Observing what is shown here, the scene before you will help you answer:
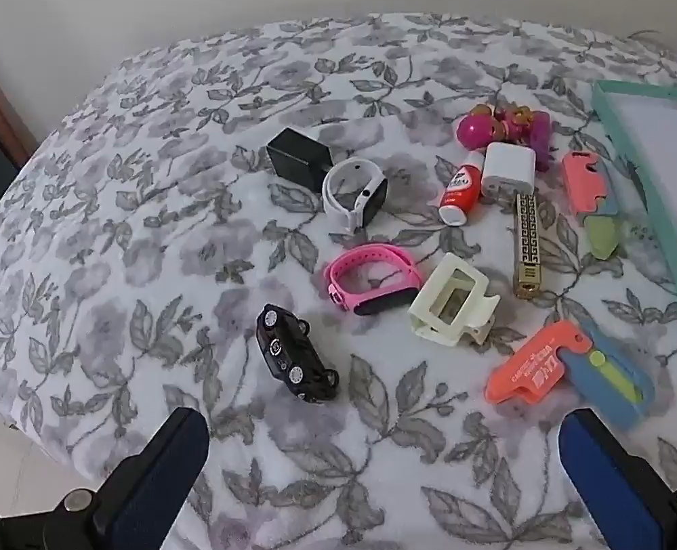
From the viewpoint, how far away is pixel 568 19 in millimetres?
504

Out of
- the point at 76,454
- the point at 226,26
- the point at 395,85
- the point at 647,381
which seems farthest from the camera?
the point at 226,26

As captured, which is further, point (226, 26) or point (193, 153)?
point (226, 26)

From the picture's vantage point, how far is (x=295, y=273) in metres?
0.312

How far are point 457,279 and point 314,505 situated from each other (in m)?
0.164

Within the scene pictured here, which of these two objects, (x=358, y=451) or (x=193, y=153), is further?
(x=193, y=153)

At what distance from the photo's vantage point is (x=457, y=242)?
29.9 cm

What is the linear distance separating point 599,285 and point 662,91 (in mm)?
298

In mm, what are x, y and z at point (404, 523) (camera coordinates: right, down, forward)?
(34, 140, 202)

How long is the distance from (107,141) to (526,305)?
0.585m

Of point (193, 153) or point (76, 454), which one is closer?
point (76, 454)

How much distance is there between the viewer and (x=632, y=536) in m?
0.057

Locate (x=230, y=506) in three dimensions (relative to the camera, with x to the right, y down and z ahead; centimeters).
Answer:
(-7.2, 14.4, 22.7)

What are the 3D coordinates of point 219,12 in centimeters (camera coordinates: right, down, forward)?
(-25.4, -53.4, 70.4)

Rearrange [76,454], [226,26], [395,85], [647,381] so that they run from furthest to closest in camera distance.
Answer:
[226,26] → [395,85] → [76,454] → [647,381]

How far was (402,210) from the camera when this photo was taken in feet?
1.066

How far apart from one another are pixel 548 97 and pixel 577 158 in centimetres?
12.3

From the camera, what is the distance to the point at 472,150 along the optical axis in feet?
1.120

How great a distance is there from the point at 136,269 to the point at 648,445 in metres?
0.432

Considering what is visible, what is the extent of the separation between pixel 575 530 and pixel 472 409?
0.099 m

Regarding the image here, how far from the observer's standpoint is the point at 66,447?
0.893 ft

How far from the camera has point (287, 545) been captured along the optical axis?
0.205 metres

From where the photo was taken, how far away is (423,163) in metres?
0.351
